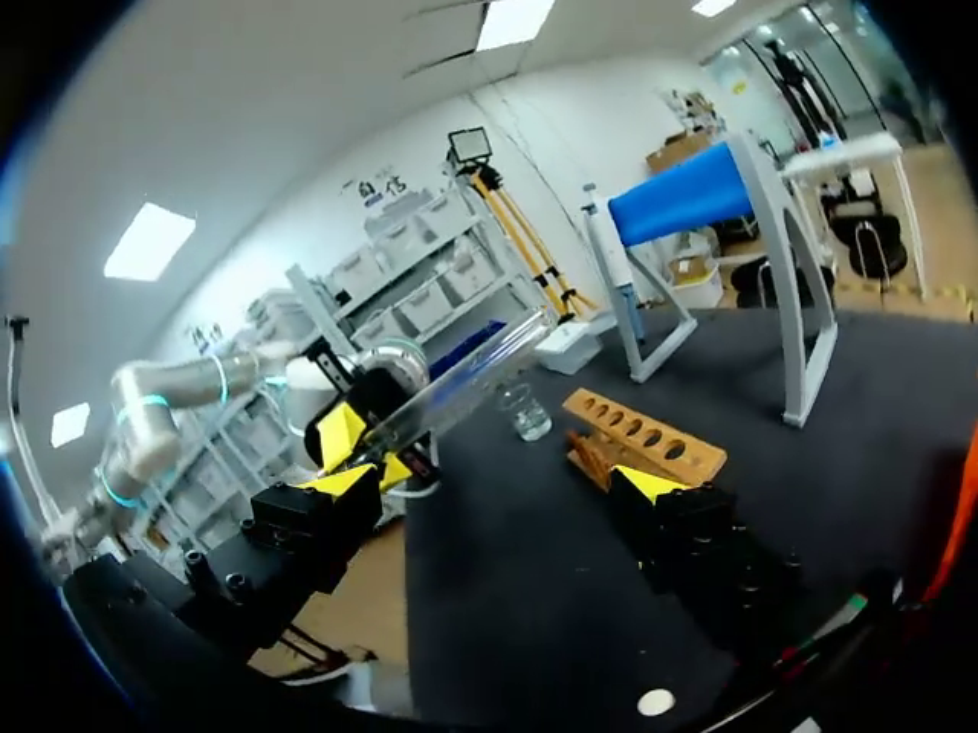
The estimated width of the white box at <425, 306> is 0.25 m.
